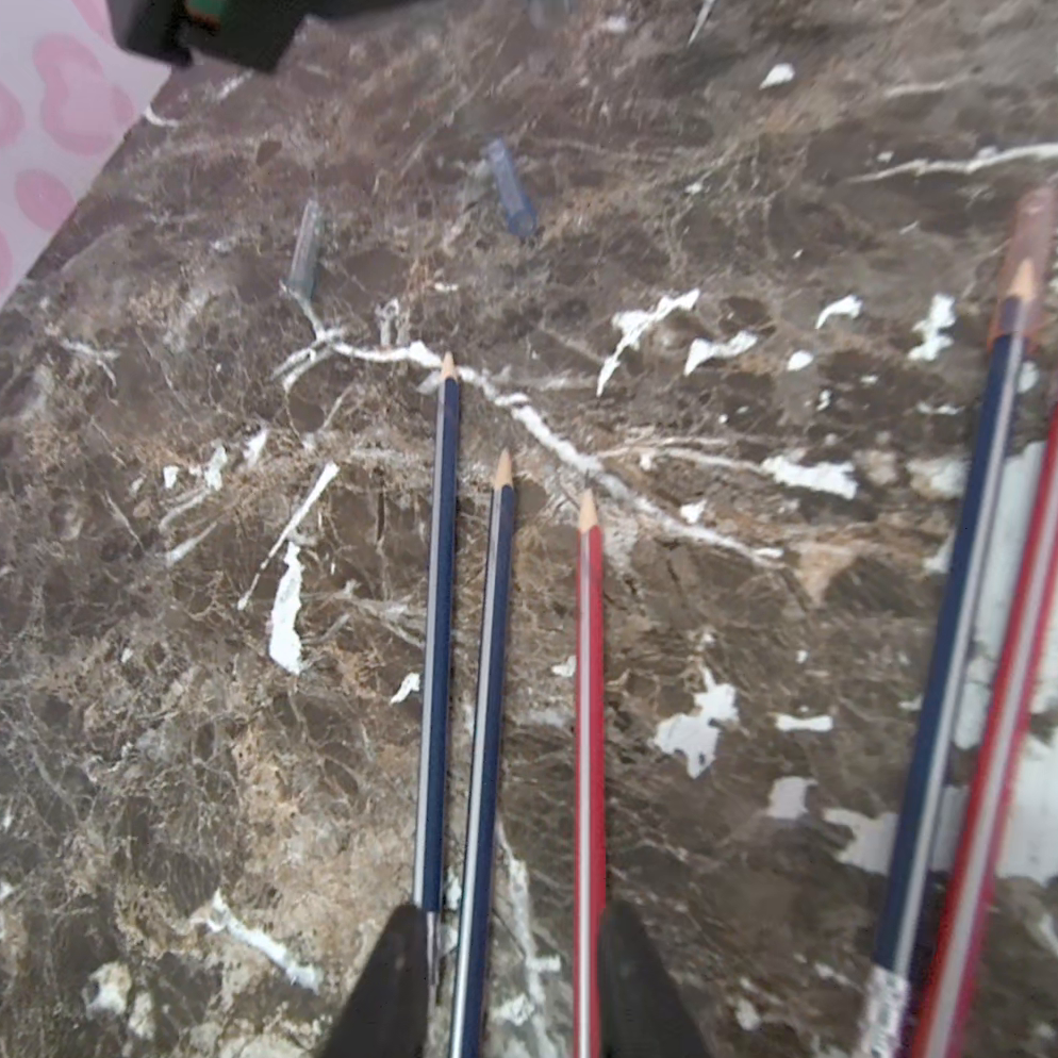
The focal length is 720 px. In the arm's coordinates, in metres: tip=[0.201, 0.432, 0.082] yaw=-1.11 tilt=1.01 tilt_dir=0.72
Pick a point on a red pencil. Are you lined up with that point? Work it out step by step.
Red pencil: at (587, 517)
Where the gripper would land if it went straight down: (635, 948)
Offset right in the picture ~ -0.005 m
Offset up in the picture ~ 0.098 m
Picture right, in the arm's axes = (cos(yaw), sin(yaw)) = (cos(-1.11), sin(-1.11)) = (0.445, -0.896)
Picture up, in the arm's axes = (-sin(yaw), cos(yaw)) = (0.896, 0.445)
Move = offset right * picture right + offset up * picture up = -0.005 * (0.445, -0.896) + 0.098 * (0.896, 0.445) = (0.086, 0.048) m
Goal = tip + move = (0.201, 0.432) + (0.086, 0.048) = (0.287, 0.480) m
Length of the move = sqrt(0.086**2 + 0.048**2) = 0.098 m
Lined up (within 0.02 m)? 0.098 >= 0.02, so no
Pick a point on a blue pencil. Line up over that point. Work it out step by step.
Blue pencil: at (430, 837)
Where the gripper would land if it went straight down: (635, 948)
Offset right in the picture ~ -0.048 m
Offset up in the picture ~ 0.023 m
Picture right, in the arm's axes = (cos(yaw), sin(yaw)) = (cos(-1.11), sin(-1.11)) = (0.445, -0.896)
Picture up, in the arm's axes = (-sin(yaw), cos(yaw)) = (0.896, 0.445)
Move = offset right * picture right + offset up * picture up = -0.048 * (0.445, -0.896) + 0.023 * (0.896, 0.445) = (-0.001, 0.053) m
Goal = tip + move = (0.201, 0.432) + (-0.001, 0.053) = (0.200, 0.485) m
Length of the move = sqrt((-0.001)**2 + 0.053**2) = 0.053 m
Lined up before the move (within 0.02 m)? 0.053 >= 0.02, so no
